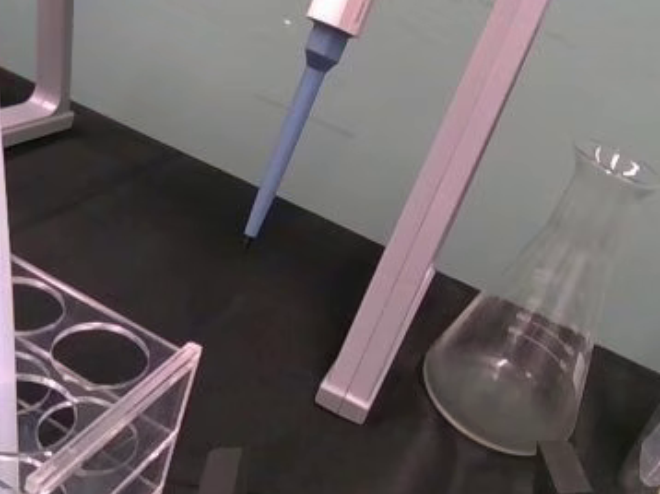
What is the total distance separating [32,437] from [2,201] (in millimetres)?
82

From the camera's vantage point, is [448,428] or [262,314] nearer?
[448,428]

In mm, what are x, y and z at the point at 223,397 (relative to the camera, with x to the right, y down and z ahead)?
(-48, 69, 337)

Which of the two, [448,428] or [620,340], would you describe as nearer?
[448,428]

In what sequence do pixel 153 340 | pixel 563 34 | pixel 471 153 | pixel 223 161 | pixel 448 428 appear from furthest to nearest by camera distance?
pixel 223 161, pixel 563 34, pixel 448 428, pixel 471 153, pixel 153 340

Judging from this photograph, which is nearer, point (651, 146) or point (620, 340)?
point (651, 146)

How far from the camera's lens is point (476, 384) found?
35.0 cm

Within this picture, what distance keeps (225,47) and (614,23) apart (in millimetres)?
399

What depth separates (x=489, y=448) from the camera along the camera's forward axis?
362 mm

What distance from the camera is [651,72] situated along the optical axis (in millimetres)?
639

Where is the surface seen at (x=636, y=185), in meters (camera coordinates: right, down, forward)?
(0.133, -0.027, 0.310)

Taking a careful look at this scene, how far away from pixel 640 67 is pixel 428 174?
1.377 feet

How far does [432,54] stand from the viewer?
2.321 ft

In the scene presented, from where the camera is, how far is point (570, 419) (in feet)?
1.16

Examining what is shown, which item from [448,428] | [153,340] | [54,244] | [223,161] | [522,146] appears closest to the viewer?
[153,340]

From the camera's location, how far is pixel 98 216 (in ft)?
1.42

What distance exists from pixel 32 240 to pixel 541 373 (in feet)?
0.89

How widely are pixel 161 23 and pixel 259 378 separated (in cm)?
56.9

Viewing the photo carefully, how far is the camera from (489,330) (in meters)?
0.35

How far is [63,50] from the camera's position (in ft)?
1.57

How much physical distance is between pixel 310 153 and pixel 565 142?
0.882 ft

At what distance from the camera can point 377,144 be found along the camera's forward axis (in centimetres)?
76.3

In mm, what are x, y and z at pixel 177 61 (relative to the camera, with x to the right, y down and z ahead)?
(-171, -209, 815)
